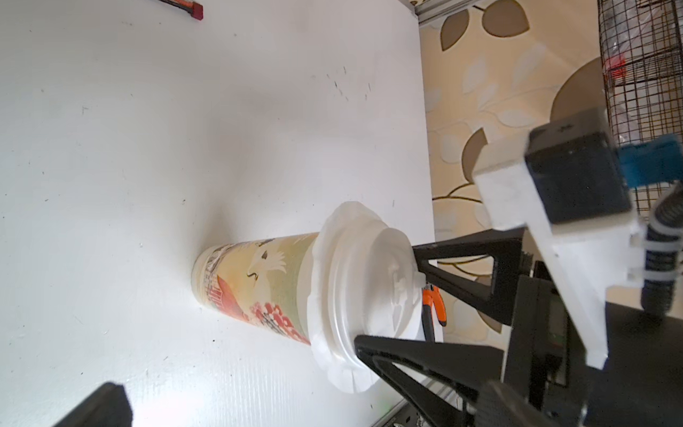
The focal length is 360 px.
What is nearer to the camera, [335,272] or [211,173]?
[335,272]

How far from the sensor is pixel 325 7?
0.516 meters

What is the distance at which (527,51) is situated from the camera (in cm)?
73.5

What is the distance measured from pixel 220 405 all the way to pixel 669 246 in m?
0.355

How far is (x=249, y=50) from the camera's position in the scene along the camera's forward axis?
397mm

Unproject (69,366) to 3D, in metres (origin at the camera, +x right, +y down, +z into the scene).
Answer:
(-0.199, 0.105, 0.246)

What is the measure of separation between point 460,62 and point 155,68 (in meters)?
0.685

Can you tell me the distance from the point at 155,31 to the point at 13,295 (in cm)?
23.1

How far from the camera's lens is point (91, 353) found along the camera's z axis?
0.257 metres

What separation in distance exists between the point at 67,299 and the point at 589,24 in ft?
2.822

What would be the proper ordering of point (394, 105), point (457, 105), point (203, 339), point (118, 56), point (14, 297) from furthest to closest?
point (457, 105)
point (394, 105)
point (203, 339)
point (118, 56)
point (14, 297)

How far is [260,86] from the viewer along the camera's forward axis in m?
0.408

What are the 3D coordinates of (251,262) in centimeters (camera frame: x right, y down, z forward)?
(-7.0, 3.5, 27.1)

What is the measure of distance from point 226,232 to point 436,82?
65.7 cm

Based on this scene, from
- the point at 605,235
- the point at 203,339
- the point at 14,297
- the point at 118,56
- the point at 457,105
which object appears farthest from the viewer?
the point at 457,105

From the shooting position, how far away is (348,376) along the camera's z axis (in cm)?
23.2

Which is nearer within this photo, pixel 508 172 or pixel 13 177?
pixel 508 172

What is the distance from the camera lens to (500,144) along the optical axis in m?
0.175

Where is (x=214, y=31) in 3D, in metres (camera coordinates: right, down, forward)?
(-0.135, -0.180, 0.358)

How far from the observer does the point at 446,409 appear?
0.201m

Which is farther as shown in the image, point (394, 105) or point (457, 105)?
point (457, 105)

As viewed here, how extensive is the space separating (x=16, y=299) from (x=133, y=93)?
0.561 feet

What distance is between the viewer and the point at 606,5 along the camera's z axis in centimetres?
55.1
